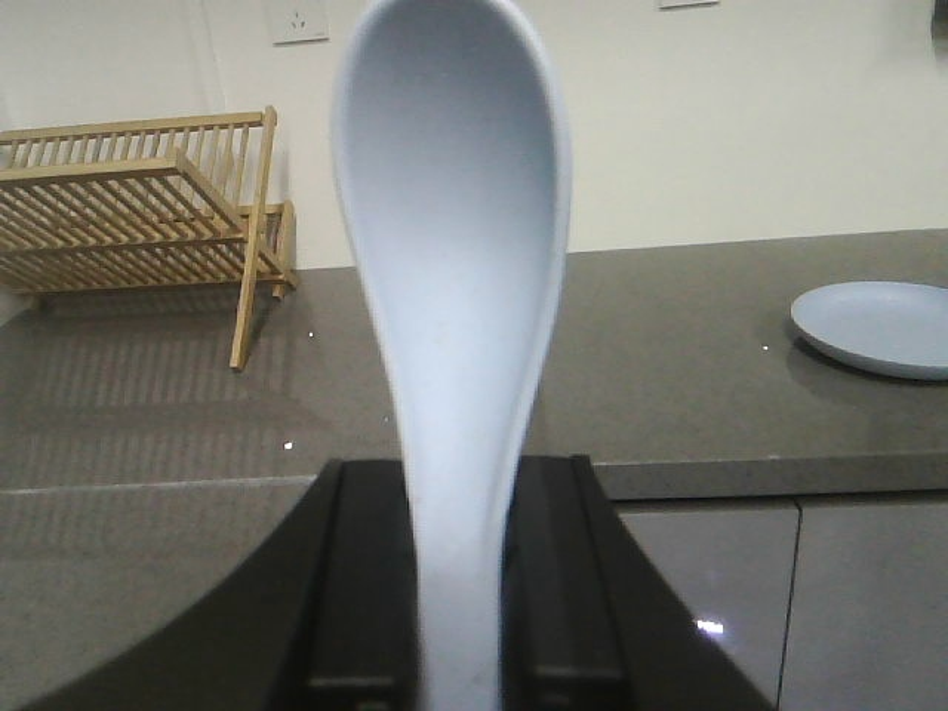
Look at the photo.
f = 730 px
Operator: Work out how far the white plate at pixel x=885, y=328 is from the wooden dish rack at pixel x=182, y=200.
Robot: Around 32.6 inches
